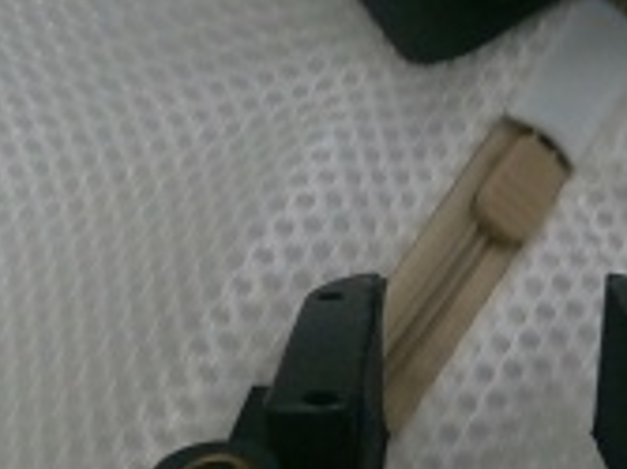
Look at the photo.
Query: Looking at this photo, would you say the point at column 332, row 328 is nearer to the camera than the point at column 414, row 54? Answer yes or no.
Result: yes
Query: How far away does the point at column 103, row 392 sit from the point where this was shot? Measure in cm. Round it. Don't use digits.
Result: thirteen centimetres
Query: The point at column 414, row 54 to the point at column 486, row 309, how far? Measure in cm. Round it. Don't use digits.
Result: four centimetres
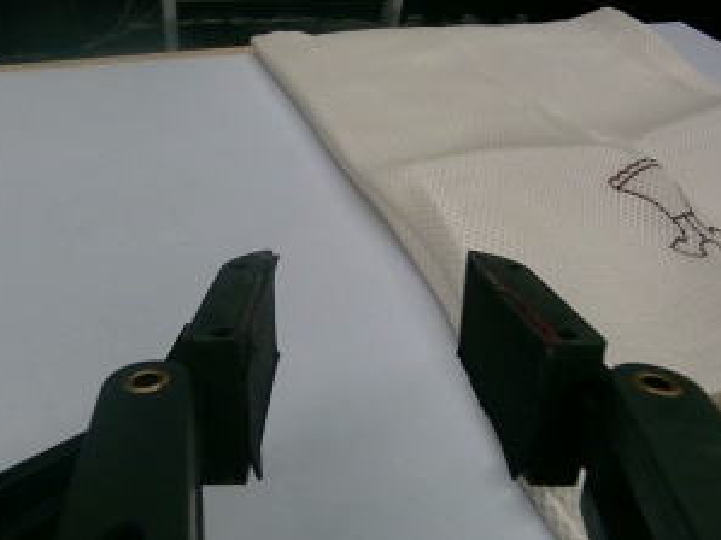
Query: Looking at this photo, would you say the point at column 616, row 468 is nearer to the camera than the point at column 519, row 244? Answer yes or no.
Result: yes
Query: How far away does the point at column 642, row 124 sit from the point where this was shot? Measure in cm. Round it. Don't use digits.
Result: forty-one centimetres
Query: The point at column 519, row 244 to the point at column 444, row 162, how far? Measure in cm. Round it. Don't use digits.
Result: six centimetres
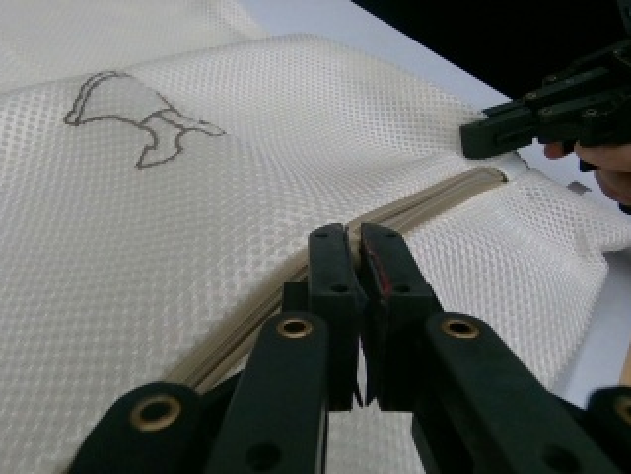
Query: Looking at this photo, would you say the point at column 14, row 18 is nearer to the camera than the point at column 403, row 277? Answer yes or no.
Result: no
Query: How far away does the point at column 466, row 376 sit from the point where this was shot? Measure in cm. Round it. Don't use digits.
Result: six centimetres
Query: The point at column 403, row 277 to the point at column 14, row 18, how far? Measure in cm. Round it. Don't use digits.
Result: thirty-five centimetres
